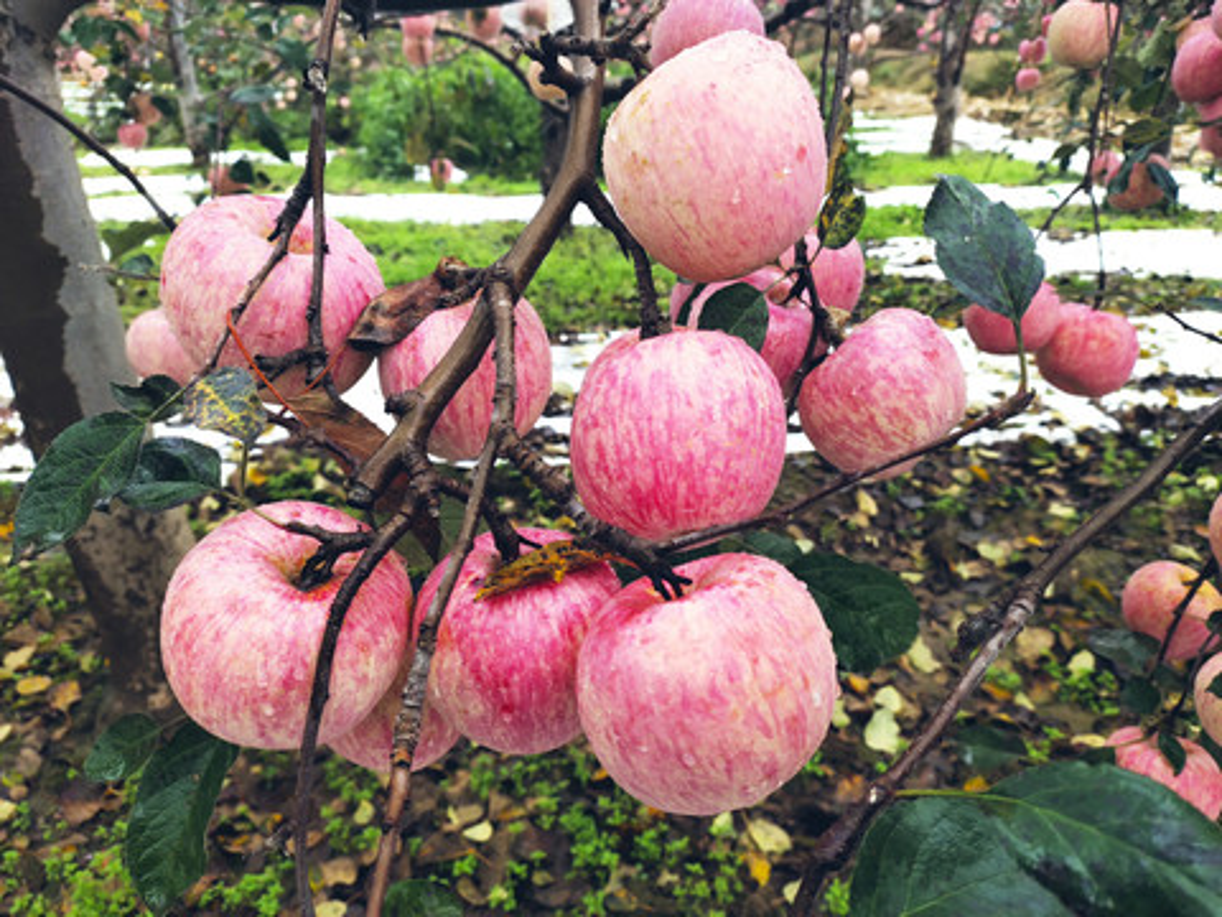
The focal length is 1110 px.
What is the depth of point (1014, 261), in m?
0.459
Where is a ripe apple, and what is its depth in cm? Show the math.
Location: (709, 686)
Opposite edges: (604, 765), (815, 604)
Apparent span = √((815 - 604)² + (765 - 604)²) = 265 px
Actual span ≈ 9.1 cm
Distance = focal length × actual span / apparent span = 1110 × 9.1 / 265 = 38.1 cm
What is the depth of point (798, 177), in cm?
42.9
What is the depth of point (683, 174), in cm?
42.4
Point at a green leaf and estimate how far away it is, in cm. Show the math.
Location: (983, 248)
Opposite edges: (938, 182), (1024, 312)
Apparent span = √((1024 - 938)² + (312 - 182)²) = 156 px
Actual span ≈ 6.5 cm
Distance = focal length × actual span / apparent span = 1110 × 6.5 / 156 = 46.2 cm
